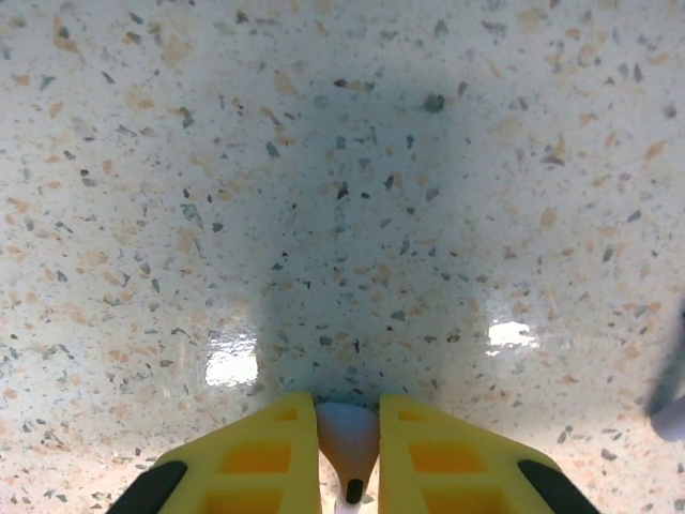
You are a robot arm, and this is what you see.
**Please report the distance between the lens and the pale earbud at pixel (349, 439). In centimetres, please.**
8.8 centimetres.

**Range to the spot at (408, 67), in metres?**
0.073 metres.

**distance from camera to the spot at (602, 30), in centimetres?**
7.0 centimetres.

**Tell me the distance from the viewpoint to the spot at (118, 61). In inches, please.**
3.0 inches.

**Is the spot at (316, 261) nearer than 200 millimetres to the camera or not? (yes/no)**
Yes.

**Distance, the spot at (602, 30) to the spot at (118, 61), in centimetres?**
8.5 centimetres.

